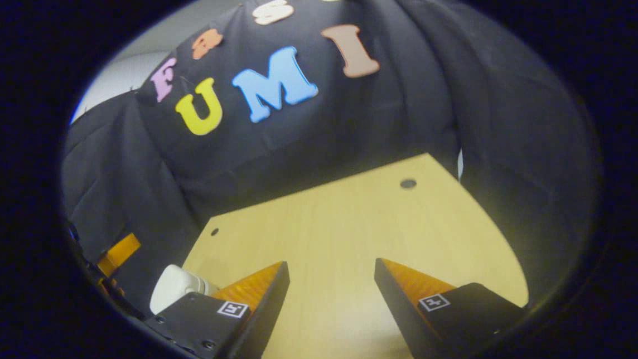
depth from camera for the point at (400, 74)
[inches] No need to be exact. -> about 21 inches
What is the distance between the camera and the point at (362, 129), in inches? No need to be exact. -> about 25 inches
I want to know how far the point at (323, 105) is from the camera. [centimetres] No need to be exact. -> about 61 centimetres
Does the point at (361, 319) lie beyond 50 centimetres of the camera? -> no
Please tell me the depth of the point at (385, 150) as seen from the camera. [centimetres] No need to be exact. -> about 67 centimetres
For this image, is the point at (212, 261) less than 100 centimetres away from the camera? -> yes
